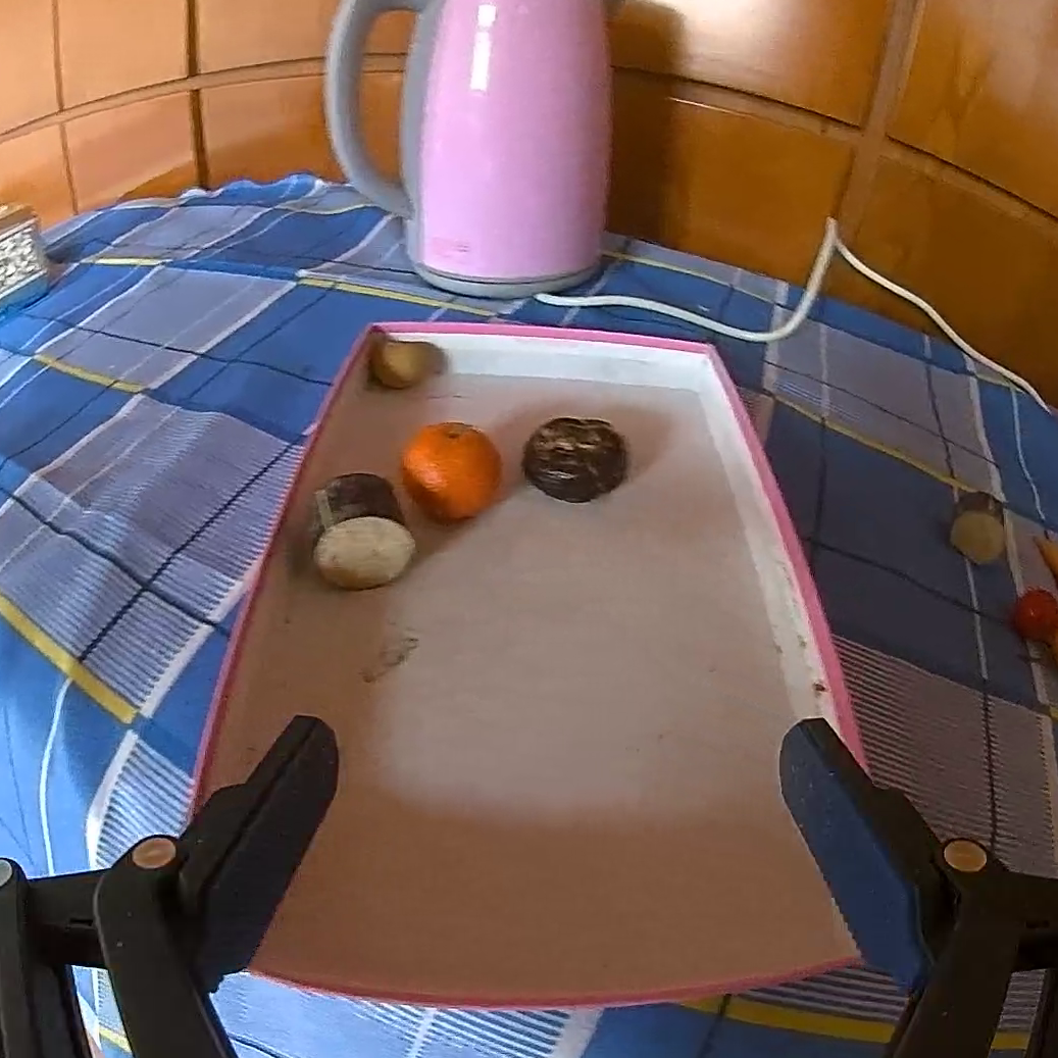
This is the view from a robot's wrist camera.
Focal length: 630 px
What's the distance to the tray near column 559, row 713 from the camera position?

about 19.7 cm

Checking: how far is the pink kettle near column 502, row 193 from my camera right now?

about 34.8 cm

How wide is the dark brown fruit near column 575, row 460 from the gripper's point of view?

about 4.3 cm

Camera distance of the dark brown fruit near column 575, row 460?

about 25.1 cm

